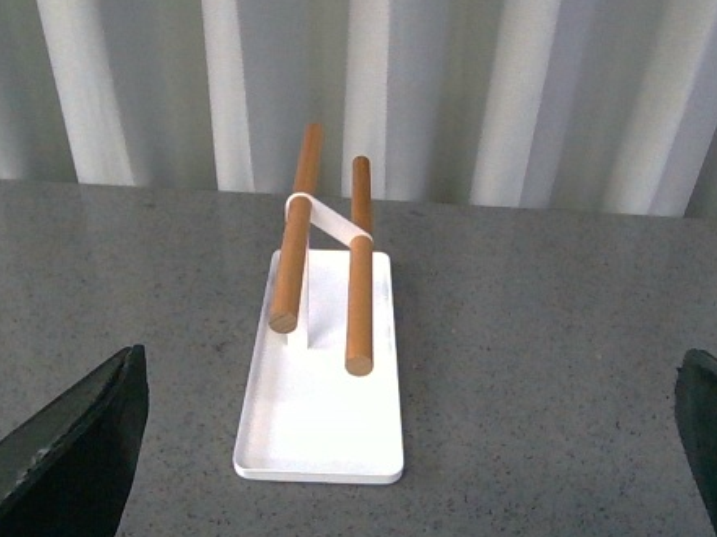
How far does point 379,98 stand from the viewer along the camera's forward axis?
63.6cm

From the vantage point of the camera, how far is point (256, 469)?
410 millimetres

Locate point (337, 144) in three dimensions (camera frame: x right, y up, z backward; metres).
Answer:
(-0.023, 0.135, -0.700)

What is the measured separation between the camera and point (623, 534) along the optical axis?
39.2cm

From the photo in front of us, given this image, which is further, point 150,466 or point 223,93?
point 223,93

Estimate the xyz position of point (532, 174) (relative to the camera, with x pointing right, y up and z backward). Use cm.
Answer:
(18.5, 10.0, -69.1)

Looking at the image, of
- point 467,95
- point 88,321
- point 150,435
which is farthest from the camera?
point 467,95

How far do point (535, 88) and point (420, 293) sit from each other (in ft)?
0.763

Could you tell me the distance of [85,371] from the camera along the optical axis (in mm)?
479

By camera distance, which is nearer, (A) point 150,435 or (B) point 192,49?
(A) point 150,435

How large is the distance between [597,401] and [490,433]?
0.300ft

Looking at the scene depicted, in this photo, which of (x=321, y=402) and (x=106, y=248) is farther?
(x=106, y=248)

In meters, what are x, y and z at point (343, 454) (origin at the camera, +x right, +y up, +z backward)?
(-0.010, -0.120, -0.426)

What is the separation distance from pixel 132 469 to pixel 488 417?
0.394m

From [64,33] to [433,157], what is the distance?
1.281 ft

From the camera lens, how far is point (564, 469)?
0.428 metres

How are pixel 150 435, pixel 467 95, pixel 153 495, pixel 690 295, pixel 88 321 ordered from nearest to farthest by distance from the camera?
pixel 153 495 < pixel 150 435 < pixel 88 321 < pixel 690 295 < pixel 467 95

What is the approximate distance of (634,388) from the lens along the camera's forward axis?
49.5 cm

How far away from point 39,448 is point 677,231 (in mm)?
735

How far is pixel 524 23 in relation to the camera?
0.590 metres

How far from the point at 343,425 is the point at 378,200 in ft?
1.094

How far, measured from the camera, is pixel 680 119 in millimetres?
648

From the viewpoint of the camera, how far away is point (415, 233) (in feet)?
2.199
